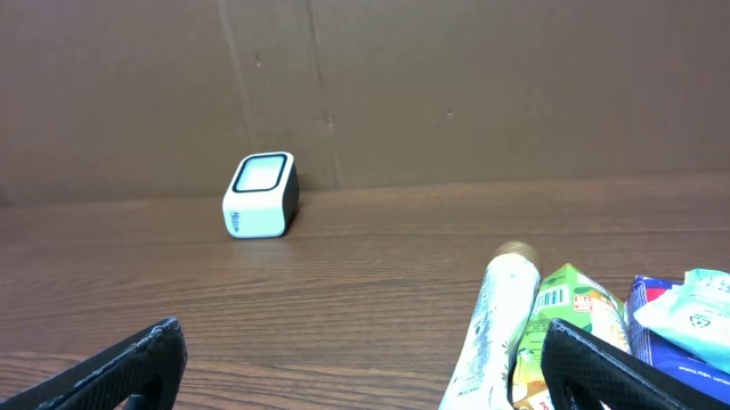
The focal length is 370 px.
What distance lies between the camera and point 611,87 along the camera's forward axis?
0.522 m

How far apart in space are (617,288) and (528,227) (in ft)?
0.437

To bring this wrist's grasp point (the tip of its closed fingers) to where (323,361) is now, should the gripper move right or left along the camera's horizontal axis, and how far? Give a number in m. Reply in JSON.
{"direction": "left", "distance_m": 0.033}

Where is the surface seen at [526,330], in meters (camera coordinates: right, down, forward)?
(0.124, 0.096, 0.277)

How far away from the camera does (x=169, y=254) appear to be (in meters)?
0.528

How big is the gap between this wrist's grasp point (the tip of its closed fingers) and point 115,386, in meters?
0.053

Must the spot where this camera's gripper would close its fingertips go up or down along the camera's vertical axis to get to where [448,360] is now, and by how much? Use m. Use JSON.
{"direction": "down", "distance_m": 0.096}

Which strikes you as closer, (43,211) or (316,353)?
(316,353)

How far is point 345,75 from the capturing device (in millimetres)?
577

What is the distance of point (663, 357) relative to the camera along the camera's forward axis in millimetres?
221

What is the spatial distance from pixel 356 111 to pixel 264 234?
0.799 feet

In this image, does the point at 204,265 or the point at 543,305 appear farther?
the point at 204,265

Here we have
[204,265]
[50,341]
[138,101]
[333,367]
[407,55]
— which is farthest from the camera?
[138,101]

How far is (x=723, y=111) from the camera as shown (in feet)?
1.681

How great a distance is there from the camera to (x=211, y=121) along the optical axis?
2.129 ft

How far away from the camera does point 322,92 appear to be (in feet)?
1.951

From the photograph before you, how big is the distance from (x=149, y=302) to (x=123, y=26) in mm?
465

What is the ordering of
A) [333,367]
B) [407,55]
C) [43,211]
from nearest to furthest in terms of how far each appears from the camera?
[333,367], [407,55], [43,211]

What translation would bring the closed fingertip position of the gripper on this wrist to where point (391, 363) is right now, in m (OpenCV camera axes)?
(0.026, 0.101, 0.216)

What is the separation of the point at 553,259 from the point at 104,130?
78.4 cm

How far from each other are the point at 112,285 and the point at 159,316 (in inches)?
4.70

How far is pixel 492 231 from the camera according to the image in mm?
475

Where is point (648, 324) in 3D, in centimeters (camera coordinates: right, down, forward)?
(18.0, 7.6, 23.0)

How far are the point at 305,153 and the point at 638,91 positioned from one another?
1.677 feet

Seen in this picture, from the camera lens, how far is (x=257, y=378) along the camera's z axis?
0.313 meters

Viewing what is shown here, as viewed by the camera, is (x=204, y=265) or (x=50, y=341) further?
(x=204, y=265)

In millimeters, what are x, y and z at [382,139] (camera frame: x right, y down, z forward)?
(35, -105, 611)
